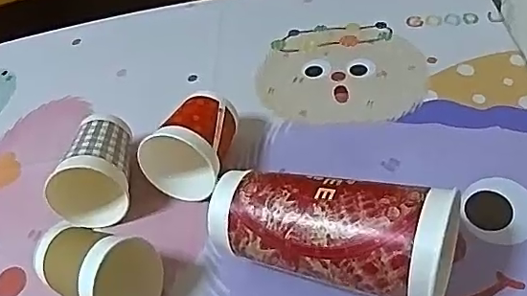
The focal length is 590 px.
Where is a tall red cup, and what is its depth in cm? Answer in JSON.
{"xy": [382, 241], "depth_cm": 39.2}
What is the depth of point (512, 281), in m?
0.444
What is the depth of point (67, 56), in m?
0.728
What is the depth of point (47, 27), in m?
1.200
